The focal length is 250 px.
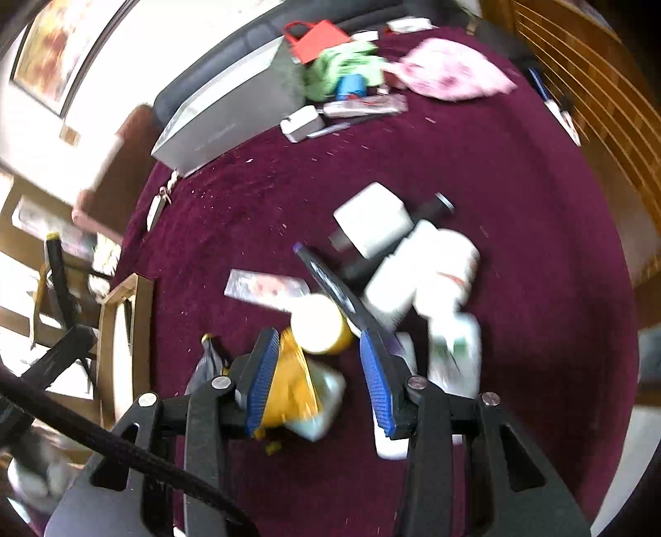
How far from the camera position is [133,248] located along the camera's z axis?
46.7cm

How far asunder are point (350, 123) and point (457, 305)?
246 millimetres

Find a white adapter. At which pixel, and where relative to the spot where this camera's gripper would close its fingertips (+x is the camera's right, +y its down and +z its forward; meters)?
(373, 219), offset (0.040, -0.076, 0.054)

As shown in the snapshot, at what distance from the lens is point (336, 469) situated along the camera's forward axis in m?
0.161

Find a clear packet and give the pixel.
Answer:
[265,285]

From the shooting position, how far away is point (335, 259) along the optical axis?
0.226m

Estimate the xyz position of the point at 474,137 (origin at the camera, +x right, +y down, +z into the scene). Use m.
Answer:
(0.158, -0.136, 0.195)

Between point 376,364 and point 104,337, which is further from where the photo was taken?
point 104,337

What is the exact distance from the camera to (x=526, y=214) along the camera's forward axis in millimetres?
154

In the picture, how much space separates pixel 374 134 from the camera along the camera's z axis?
0.255 meters

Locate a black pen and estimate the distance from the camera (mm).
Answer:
[330, 285], 184 mm

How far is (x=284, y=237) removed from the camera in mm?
263

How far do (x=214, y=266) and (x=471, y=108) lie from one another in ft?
1.197

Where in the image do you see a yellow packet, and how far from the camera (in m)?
(293, 381), 0.173 m

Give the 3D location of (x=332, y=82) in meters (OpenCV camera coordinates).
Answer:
(0.021, -0.284, 0.304)

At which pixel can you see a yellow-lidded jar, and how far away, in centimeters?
[319, 324], 17.7 centimeters

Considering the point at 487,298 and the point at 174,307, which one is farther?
the point at 174,307

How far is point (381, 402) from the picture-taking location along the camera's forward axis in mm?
76

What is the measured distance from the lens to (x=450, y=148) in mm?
205

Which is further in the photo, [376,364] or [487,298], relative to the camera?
[487,298]

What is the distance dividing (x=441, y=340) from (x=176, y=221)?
0.443 metres

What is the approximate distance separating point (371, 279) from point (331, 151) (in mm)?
168
